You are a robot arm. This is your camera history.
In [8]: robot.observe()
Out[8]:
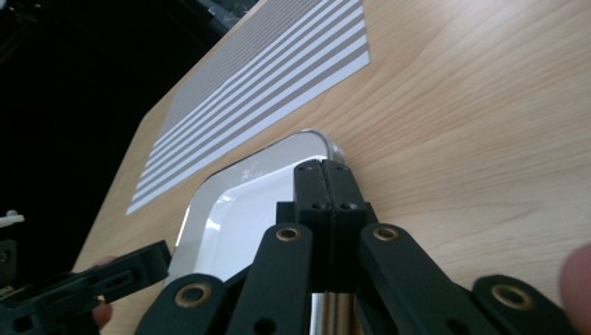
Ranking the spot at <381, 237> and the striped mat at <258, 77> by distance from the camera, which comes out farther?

The striped mat at <258, 77>

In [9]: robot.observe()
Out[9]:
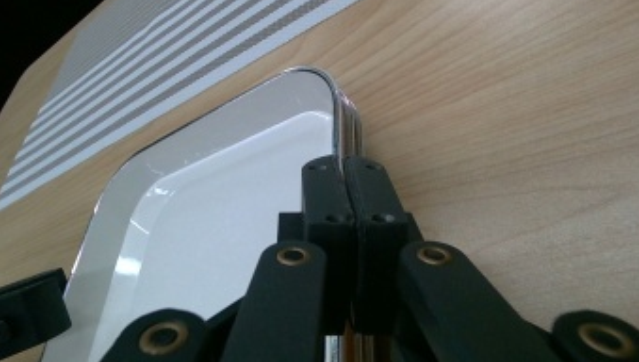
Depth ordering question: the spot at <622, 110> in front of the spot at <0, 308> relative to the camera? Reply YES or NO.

YES

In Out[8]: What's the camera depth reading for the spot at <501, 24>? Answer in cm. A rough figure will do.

Roughly 16 centimetres

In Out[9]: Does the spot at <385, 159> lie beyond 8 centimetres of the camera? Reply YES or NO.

YES

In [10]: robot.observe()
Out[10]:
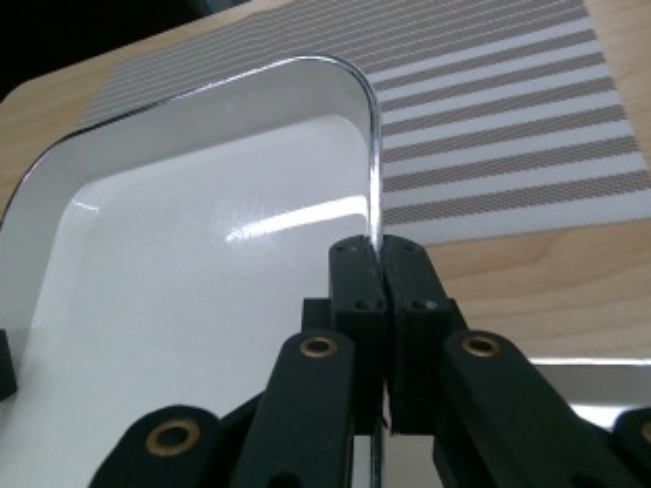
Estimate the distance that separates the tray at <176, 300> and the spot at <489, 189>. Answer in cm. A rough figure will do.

Roughly 15 centimetres

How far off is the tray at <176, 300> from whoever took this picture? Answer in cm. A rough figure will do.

Roughly 16 centimetres

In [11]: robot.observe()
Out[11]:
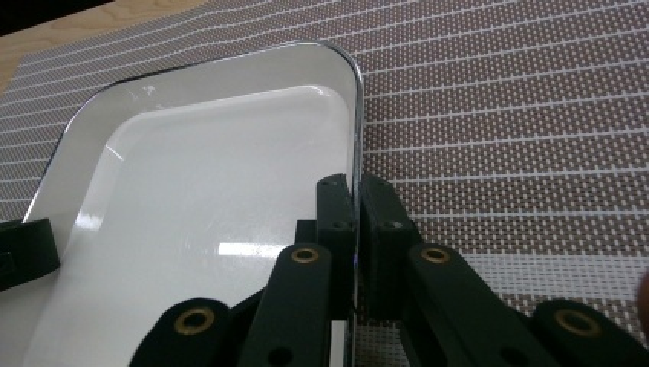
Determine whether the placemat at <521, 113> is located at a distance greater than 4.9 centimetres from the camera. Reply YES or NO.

YES

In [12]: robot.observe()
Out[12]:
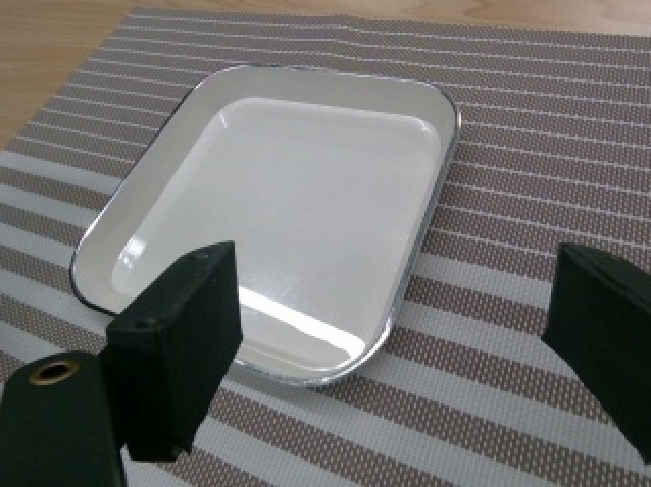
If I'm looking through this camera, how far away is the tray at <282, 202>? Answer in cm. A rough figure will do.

Roughly 22 centimetres

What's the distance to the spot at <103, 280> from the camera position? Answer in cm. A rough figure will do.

Roughly 22 centimetres

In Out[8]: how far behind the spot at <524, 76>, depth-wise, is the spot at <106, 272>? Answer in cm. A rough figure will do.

Roughly 5 centimetres

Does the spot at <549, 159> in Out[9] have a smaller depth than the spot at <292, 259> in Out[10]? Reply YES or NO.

YES

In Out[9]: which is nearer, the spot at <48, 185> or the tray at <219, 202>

The tray at <219, 202>

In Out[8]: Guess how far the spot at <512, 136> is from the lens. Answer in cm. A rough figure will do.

Roughly 13 centimetres

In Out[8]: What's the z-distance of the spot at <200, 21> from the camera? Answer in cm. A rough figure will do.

Roughly 145 centimetres

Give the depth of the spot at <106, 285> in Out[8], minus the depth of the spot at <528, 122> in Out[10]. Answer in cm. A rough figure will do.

-4 centimetres

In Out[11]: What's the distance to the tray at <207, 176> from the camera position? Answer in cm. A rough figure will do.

Roughly 14 centimetres

